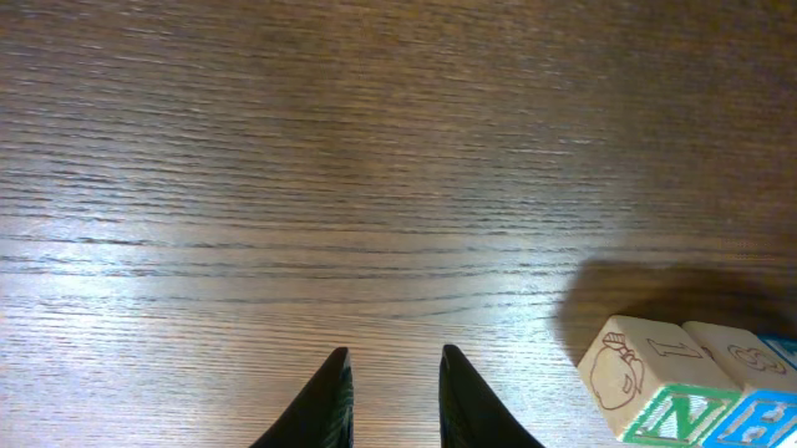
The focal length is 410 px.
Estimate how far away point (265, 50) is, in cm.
9.7
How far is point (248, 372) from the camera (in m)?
0.148
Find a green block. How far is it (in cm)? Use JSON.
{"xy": [688, 410], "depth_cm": 12.9}
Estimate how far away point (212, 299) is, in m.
0.131
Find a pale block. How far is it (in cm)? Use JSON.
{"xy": [663, 391], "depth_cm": 12.6}
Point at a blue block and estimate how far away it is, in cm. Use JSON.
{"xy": [760, 423], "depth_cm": 13.4}
